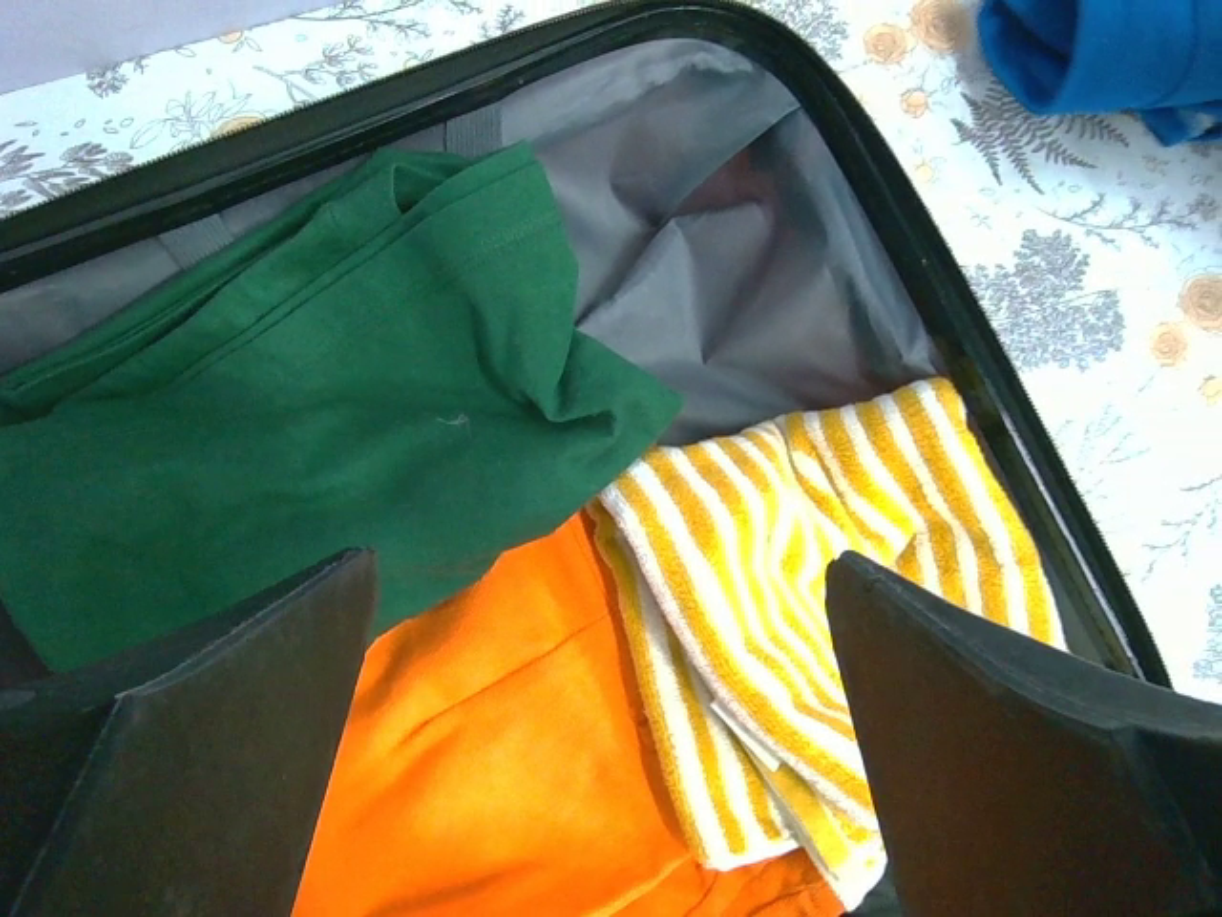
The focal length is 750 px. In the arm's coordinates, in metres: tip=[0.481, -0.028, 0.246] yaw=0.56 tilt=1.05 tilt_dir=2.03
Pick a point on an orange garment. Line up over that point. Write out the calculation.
Orange garment: pixel (499, 788)
Going straight down, the gripper lands at: (537, 579)
Offset right in the picture ~ -0.014 m
Offset up in the picture ~ -0.086 m
Picture right, in the arm's axes = (cos(yaw), sin(yaw)) = (cos(0.56), sin(0.56)) = (0.847, 0.531)
Picture up, in the arm's axes = (-sin(yaw), cos(yaw)) = (-0.531, 0.847)
Move = offset right * picture right + offset up * picture up = -0.014 * (0.847, 0.531) + (-0.086) * (-0.531, 0.847) = (0.034, -0.080) m
Goal = tip + move = (0.481, -0.028) + (0.034, -0.080) = (0.515, -0.108) m
Distance to move = sqrt(0.034**2 + (-0.080)**2) = 0.087 m
Already lined up (within 0.02 m)? 0.087 >= 0.02, so no
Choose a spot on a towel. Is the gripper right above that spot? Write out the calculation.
Towel: pixel (722, 530)
Going straight down, the gripper lands at: (537, 579)
Offset right in the picture ~ 0.066 m
Offset up in the picture ~ 0.017 m
Picture right, in the arm's axes = (cos(yaw), sin(yaw)) = (cos(0.56), sin(0.56)) = (0.847, 0.531)
Picture up, in the arm's axes = (-sin(yaw), cos(yaw)) = (-0.531, 0.847)
Move = offset right * picture right + offset up * picture up = 0.066 * (0.847, 0.531) + 0.017 * (-0.531, 0.847) = (0.047, 0.049) m
Goal = tip + move = (0.481, -0.028) + (0.047, 0.049) = (0.528, 0.021) m
Distance to move = sqrt(0.047**2 + 0.049**2) = 0.068 m
Lined up (within 0.02 m)? 0.068 >= 0.02, so no
